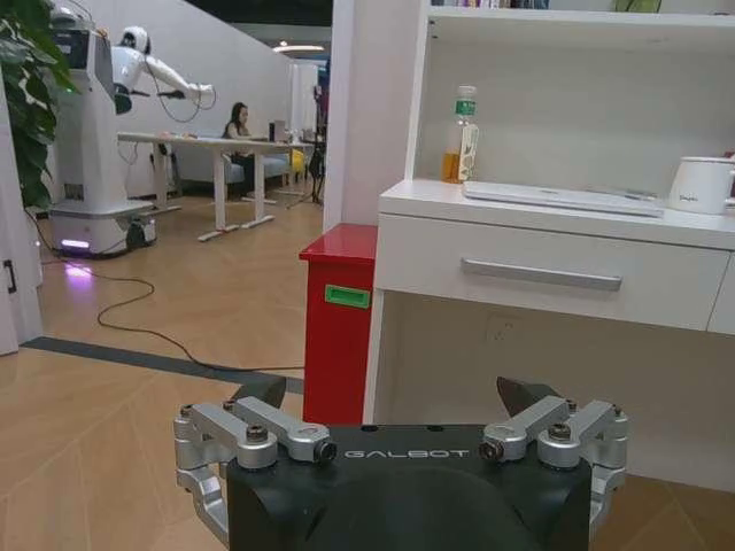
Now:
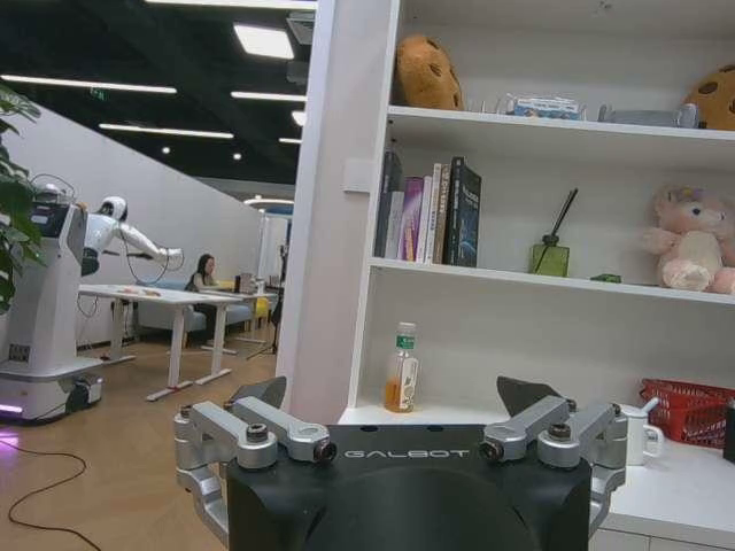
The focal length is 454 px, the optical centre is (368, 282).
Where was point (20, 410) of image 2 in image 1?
[86, 245]
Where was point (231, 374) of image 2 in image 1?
[275, 220]
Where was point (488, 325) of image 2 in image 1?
[554, 101]
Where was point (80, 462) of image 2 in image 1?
[149, 285]
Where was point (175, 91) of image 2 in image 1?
out of view
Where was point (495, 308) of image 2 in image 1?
[563, 80]
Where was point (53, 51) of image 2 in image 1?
out of view
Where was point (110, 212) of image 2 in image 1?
[133, 44]
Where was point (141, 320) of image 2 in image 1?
[181, 174]
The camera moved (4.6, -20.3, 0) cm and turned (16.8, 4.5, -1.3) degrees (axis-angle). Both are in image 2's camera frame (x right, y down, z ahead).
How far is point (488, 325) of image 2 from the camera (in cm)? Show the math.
Same point in image 1: (554, 101)
Lens distortion: small
With the camera's turn undone = (554, 101) rotated by (-16.8, -4.5, 1.3) degrees = (505, 249)
Parallax in y = 249 − 325 = -76 px
Pixels from centre = 249 − 282 = -33 px
Depth = (focal length × move down − pixels from centre × move ahead) ÷ parallax = (454 × (-20.3) − (-33) × 0) ÷ (-76) = (-9216.2 − 0) ÷ (-76) = -9216.2 ÷ (-76) = 121.3 cm
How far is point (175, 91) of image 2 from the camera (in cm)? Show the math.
Same point in image 1: out of view, so can't triangulate
Estimated depth ≈ 602.0 cm
